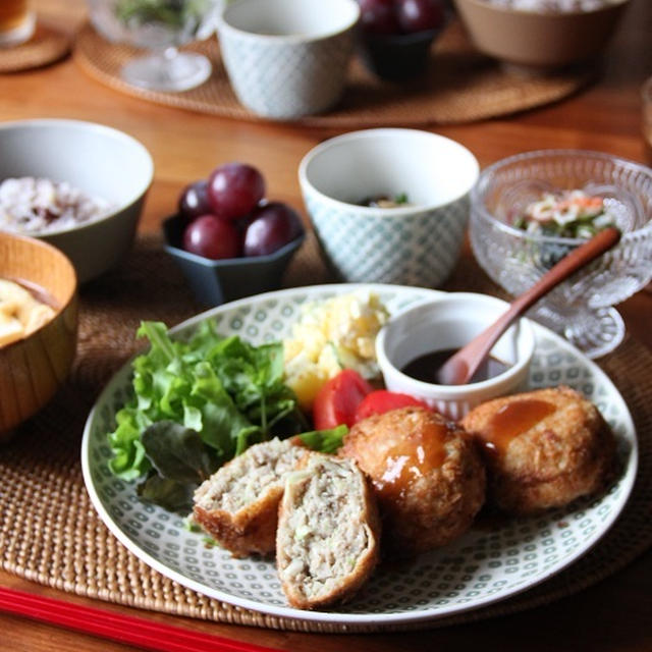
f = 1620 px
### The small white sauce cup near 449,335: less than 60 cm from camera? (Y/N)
N

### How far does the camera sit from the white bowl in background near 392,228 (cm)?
82.0 cm

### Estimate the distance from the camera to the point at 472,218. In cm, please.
83.1 cm

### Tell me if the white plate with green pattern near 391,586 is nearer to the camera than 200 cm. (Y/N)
Y

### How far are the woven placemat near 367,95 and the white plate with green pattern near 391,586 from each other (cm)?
47.8 cm

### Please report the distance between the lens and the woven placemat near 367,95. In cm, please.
107.2 cm

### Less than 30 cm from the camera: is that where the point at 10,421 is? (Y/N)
N

